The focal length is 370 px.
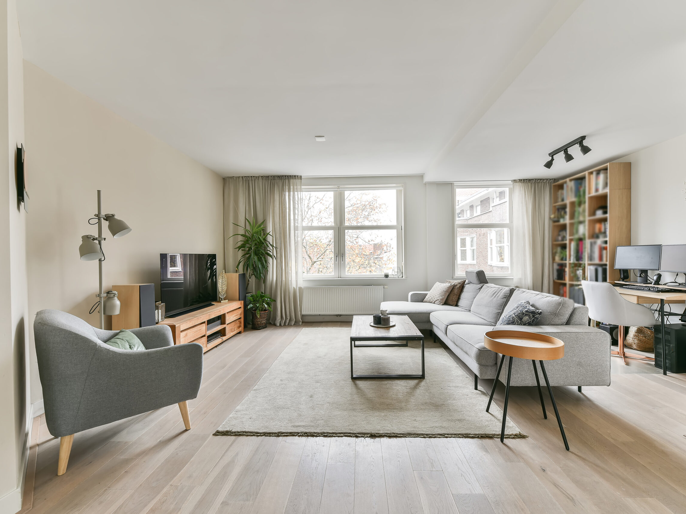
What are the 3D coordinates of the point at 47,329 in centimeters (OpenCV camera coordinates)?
(-148, 36, 186)

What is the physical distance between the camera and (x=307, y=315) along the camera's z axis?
6256mm

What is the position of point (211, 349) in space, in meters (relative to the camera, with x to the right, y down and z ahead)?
(-1.59, 1.12, 4.46)

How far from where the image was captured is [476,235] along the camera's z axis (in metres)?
6.30

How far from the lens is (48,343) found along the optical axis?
186 cm

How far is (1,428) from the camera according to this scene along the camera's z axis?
1.57 meters

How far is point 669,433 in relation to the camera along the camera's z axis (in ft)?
7.28

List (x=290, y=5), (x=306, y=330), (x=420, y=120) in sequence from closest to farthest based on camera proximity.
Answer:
(x=290, y=5)
(x=420, y=120)
(x=306, y=330)

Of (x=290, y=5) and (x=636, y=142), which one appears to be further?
(x=636, y=142)

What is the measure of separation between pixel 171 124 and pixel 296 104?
4.58 feet

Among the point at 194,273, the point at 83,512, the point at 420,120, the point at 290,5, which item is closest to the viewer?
the point at 83,512

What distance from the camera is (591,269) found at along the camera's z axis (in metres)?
5.12

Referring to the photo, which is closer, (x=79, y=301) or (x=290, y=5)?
(x=290, y=5)

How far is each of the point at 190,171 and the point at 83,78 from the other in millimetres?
2209

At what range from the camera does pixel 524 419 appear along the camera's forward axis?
2436mm

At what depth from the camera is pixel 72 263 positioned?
2.90 m

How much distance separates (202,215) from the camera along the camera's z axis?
5298 millimetres

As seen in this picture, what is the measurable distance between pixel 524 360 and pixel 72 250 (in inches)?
140

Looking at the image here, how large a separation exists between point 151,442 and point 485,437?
2001mm

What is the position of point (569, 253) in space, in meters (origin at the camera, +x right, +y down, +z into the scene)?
(3.48, -0.05, 5.64)

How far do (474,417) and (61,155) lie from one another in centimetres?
354

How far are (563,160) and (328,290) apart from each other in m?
3.90

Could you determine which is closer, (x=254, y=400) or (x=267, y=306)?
(x=254, y=400)
